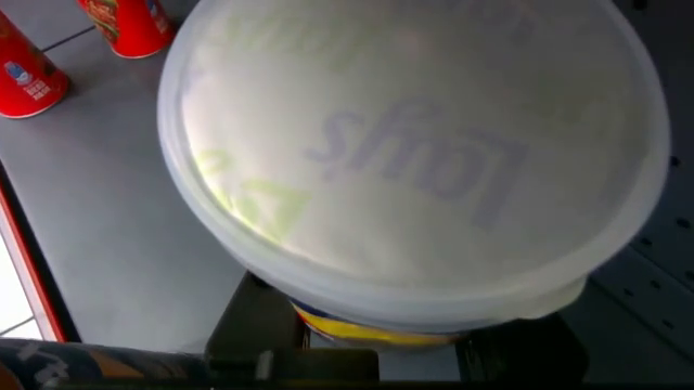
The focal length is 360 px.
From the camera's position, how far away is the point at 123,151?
0.309m

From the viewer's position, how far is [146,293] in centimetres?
24.7

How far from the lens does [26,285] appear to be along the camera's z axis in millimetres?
255

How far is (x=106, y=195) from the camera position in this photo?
0.943 ft

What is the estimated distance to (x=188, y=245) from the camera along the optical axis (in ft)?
0.865

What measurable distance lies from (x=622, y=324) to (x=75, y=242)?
0.388m

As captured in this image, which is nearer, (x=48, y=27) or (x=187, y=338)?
(x=187, y=338)

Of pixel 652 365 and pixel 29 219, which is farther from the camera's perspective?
pixel 29 219

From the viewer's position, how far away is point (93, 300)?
0.804ft

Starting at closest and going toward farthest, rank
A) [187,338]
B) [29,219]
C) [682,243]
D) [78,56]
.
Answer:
[682,243]
[187,338]
[29,219]
[78,56]

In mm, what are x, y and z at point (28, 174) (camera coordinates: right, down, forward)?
(-266, -18, 298)

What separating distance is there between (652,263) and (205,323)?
27.5cm

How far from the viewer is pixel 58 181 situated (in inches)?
11.61

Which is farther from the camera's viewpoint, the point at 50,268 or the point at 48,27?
the point at 48,27

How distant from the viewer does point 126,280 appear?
0.252m

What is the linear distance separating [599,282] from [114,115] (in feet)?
1.376

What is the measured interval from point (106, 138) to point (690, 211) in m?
0.412

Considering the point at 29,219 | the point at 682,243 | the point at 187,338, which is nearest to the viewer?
the point at 682,243

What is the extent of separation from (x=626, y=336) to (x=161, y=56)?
18.22 inches

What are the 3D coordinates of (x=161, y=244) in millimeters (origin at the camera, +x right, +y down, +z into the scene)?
(-137, 36, 264)

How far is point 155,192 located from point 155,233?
38 millimetres

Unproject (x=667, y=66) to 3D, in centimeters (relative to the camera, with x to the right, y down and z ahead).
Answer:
(13.0, -5.2, 14.1)

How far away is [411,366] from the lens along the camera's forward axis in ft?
0.658
